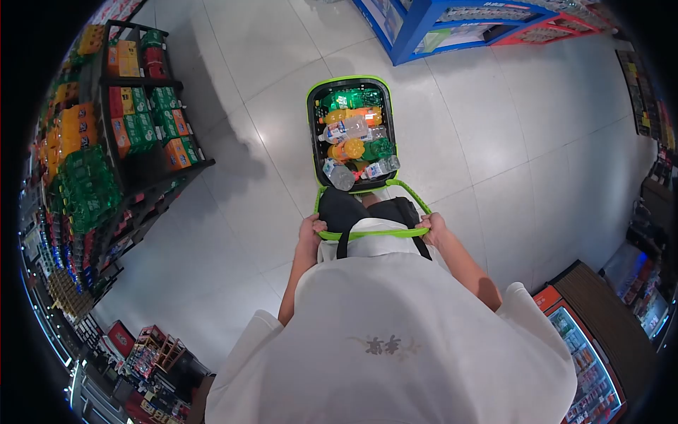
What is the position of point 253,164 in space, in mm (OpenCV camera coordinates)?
(-680, -430, 1344)

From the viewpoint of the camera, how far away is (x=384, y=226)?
1.906 feet

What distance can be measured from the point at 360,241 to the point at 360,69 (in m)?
1.131

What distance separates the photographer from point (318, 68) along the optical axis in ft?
3.515

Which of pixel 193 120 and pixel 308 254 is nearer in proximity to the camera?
pixel 308 254

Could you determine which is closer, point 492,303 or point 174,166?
point 492,303

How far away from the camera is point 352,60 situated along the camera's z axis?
104.2 centimetres

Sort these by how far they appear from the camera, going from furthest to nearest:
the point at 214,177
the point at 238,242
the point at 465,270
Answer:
1. the point at 238,242
2. the point at 214,177
3. the point at 465,270

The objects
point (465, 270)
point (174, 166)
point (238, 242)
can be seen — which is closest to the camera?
point (465, 270)

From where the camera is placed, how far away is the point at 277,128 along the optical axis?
1.255 metres

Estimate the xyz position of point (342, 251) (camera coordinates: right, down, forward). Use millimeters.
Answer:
(-21, 52, 456)

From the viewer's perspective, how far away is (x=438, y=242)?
20.24 inches

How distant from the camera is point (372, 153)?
89.3 centimetres

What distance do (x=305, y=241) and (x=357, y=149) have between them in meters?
0.484

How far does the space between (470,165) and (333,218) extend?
3.858ft

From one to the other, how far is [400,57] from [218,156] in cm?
135.7

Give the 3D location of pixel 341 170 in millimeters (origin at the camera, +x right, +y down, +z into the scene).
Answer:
(-46, -228, 868)

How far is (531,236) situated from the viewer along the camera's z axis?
57.88 inches

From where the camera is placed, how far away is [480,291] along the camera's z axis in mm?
373

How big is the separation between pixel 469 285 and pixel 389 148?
654 millimetres

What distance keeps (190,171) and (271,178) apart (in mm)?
616

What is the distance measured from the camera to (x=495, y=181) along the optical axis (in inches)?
51.96
